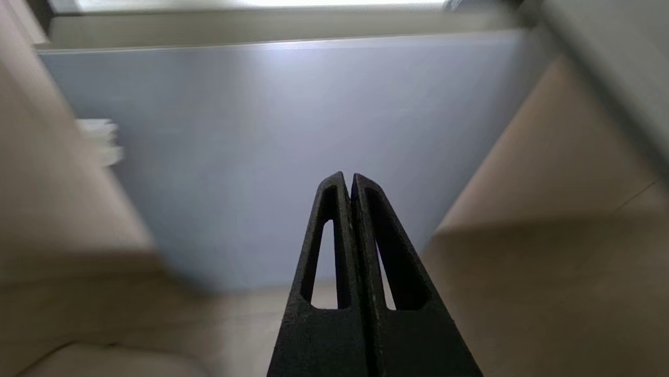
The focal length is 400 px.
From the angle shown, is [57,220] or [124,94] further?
[57,220]

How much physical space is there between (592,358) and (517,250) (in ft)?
1.108

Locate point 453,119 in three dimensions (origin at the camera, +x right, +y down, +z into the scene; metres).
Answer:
(0.176, -0.101, 0.610)

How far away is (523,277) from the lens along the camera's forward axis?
1203 millimetres

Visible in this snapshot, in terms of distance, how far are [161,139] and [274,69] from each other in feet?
0.636

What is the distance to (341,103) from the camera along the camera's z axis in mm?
543

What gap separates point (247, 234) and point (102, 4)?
49.4 centimetres

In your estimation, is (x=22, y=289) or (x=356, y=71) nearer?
(x=356, y=71)

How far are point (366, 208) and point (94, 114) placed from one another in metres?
0.492

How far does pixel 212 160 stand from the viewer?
59.9 cm

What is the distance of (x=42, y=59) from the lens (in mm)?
412

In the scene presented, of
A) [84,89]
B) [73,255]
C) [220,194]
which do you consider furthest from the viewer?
[73,255]

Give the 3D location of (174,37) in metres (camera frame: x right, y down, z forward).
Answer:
(-0.177, -0.166, 0.440)

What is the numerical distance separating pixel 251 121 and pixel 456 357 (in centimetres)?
50.8

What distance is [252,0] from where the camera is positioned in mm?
472

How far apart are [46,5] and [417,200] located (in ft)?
2.148

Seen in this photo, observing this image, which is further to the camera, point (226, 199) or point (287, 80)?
point (226, 199)

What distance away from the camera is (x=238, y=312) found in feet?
3.540

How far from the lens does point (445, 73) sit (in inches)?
20.76

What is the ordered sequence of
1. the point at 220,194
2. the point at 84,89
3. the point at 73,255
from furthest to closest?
the point at 73,255, the point at 220,194, the point at 84,89

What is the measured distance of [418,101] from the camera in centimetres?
56.3

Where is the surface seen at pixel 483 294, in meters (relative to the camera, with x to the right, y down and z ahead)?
(0.429, 0.306, 1.172)

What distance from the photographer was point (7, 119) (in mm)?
572
